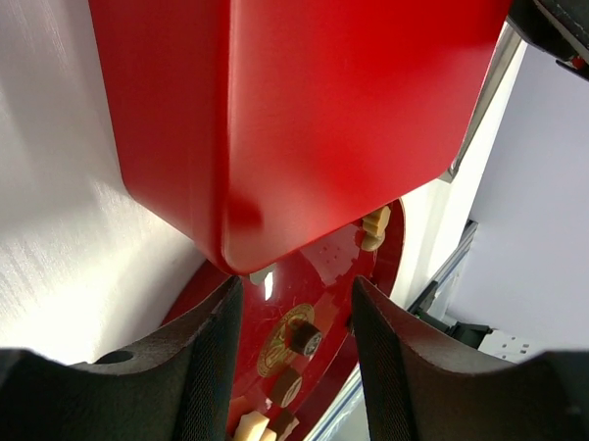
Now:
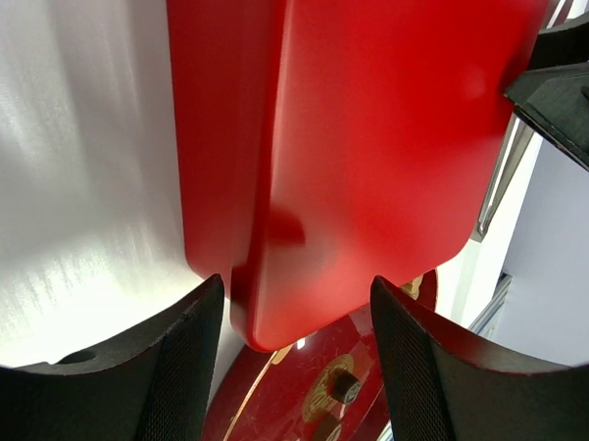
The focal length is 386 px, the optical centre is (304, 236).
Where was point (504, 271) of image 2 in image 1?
[470, 218]
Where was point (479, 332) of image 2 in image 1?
[444, 281]
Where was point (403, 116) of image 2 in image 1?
out of view
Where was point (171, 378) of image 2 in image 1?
on the gripper
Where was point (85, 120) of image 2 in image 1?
out of view
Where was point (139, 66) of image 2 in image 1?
out of view
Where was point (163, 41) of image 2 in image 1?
out of view
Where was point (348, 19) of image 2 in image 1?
out of view
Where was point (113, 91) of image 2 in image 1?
out of view
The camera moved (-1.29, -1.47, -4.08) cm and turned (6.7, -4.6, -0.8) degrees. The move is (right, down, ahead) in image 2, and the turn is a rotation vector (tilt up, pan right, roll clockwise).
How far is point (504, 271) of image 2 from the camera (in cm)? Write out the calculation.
Match in image 1: (470, 218)
Lens distortion: small
Without the rotation = (470, 218) rotated by (-6.7, 4.6, 0.8) degrees = (508, 266)
Shift in y = 266 - 271 = -5 px, too small to triangulate
Depth ≈ 85.8 cm
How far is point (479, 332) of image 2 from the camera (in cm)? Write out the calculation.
Match in image 1: (444, 281)
Lens distortion: small
Without the rotation = (444, 281) rotated by (-6.7, 4.6, 0.8) degrees = (483, 332)
Shift in x = 483 - 479 = 4 px, too small to triangulate
Depth ≈ 79.3 cm
